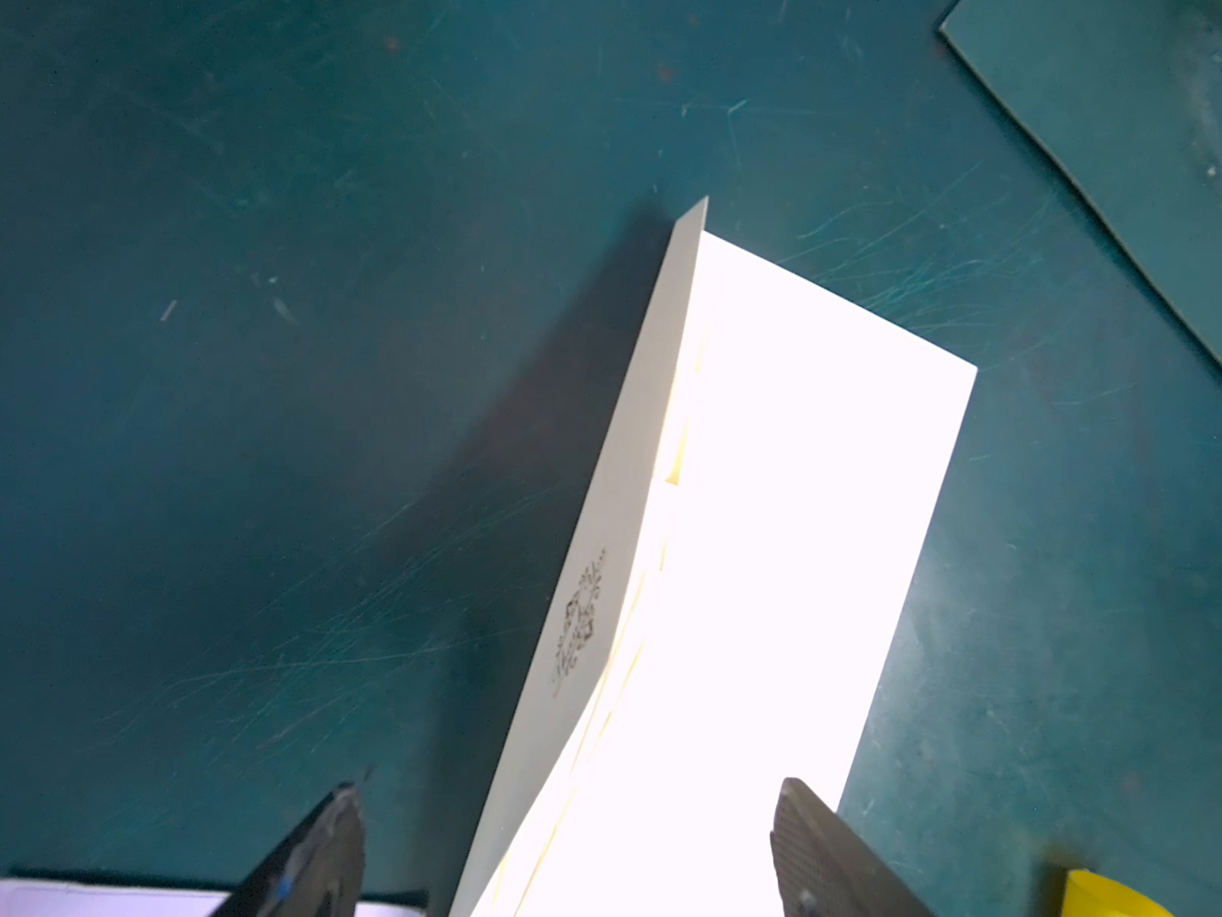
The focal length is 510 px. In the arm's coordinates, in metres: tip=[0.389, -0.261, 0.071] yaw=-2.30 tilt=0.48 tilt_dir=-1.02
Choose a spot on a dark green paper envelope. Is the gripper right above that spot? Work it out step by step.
Dark green paper envelope: at (1155, 93)
Spot straight below the gripper: (545, 688)
Error right in the image ≈ 0.217 m
Error up in the image ≈ 0.182 m
Image right, in the arm's axes = (cos(yaw), sin(yaw)) = (cos(-2.30), sin(-2.30)) = (-0.666, -0.746)
Image up, in the arm's axes = (-sin(yaw), cos(yaw)) = (0.746, -0.666)
Move = error right * image right + error up * image up = 0.217 * (-0.666, -0.746) + 0.182 * (0.746, -0.666) = (-0.009, -0.283) m
New position = tip + move = (0.389, -0.261) + (-0.009, -0.283) = (0.380, -0.544) m
Distance to move = sqrt((-0.009)^2 + (-0.283)^2) = 0.283 m
Lined up (within 0.02 m)? 0.283 >= 0.02, so no
